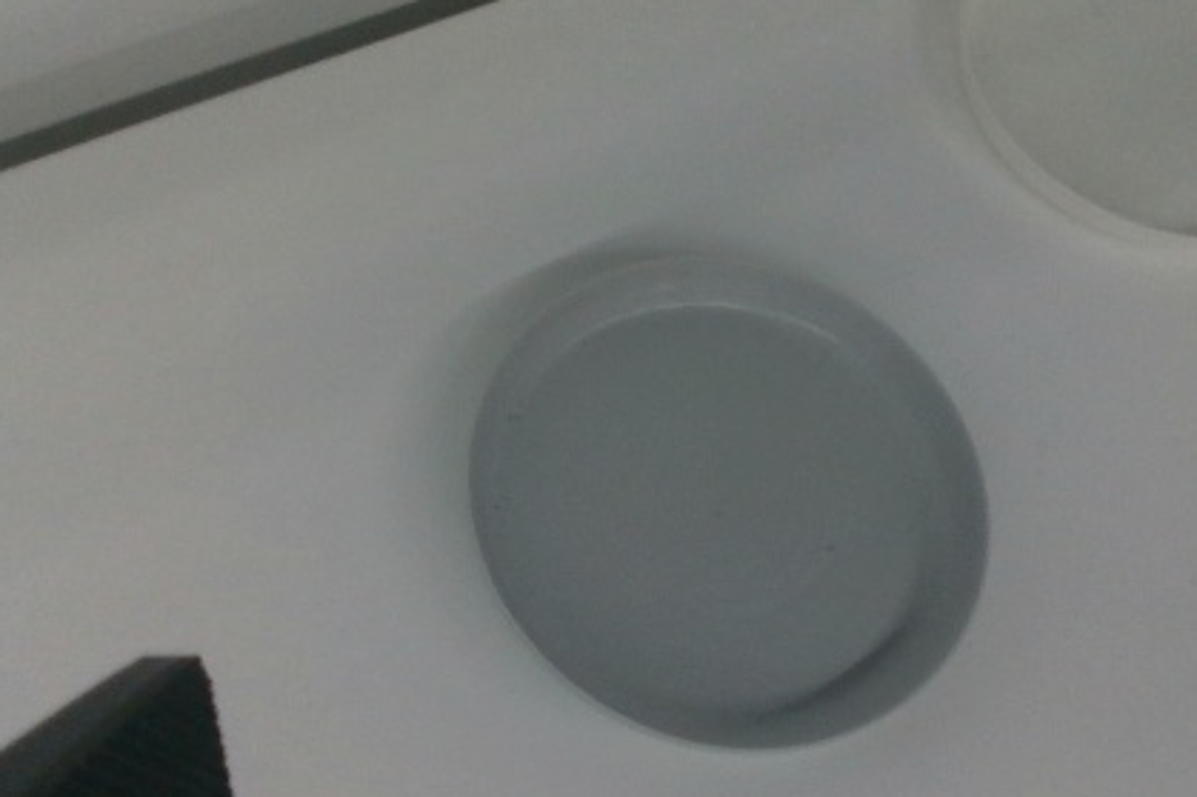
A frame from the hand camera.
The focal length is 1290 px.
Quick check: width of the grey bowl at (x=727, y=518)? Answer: 18.8 centimetres
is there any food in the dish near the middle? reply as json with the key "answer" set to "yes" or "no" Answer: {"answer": "no"}
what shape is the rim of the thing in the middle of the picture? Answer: its rim is round.
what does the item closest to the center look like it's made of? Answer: it looks like it's made of smooth plastic or glazed ceramic.
